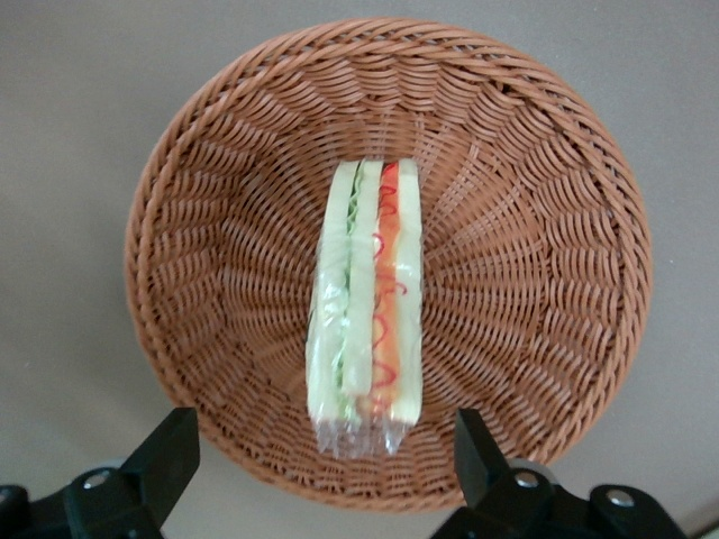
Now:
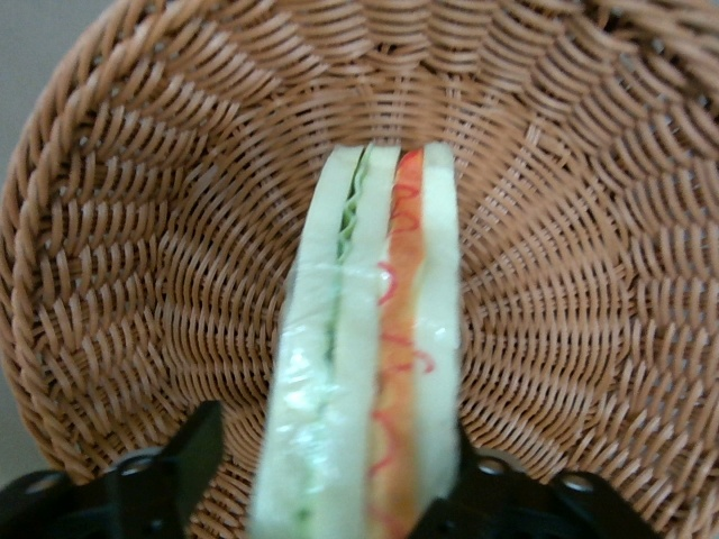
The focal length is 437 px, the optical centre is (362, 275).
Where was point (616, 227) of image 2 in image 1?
[534, 214]
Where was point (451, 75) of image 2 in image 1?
[417, 113]
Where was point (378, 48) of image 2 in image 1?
[367, 97]
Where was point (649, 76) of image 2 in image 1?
[533, 119]
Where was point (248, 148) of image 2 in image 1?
[283, 162]
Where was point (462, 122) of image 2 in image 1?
[425, 144]
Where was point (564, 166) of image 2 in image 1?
[496, 172]
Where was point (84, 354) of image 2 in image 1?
[175, 300]
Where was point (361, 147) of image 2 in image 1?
[357, 161]
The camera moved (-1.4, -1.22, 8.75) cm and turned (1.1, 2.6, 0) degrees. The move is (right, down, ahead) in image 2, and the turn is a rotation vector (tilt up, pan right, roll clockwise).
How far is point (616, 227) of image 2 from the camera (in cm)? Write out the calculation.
Same point in image 1: (534, 214)
Lens distortion: small
With the camera's turn undone = (534, 214) rotated by (-1.1, -2.6, 0) degrees = (511, 223)
Parallax in x = 511 − 616 = -105 px
Pixels from centre = 511 − 362 = 149 px
Depth = (focal length × move right − pixels from centre × move ahead) ÷ parallax = (437 × (-1.4) − 149 × 8.75) ÷ (-105) = (-611.8 − 1303.75) ÷ (-105) = -1915.55 ÷ (-105) = 18.2 cm
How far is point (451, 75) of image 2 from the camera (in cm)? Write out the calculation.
Same point in image 1: (417, 113)
Lens distortion: small
With the camera's turn undone = (417, 113) rotated by (-1.1, -2.6, 0) degrees = (397, 123)
Parallax in x = 397 − 451 = -54 px
Pixels from centre = 397 − 362 = 35 px
Depth = (focal length × move right − pixels from centre × move ahead) ÷ parallax = (437 × (-1.4) − 35 × 8.75) ÷ (-54) = (-611.8 − 306.25) ÷ (-54) = -918.05 ÷ (-54) = 17.0 cm
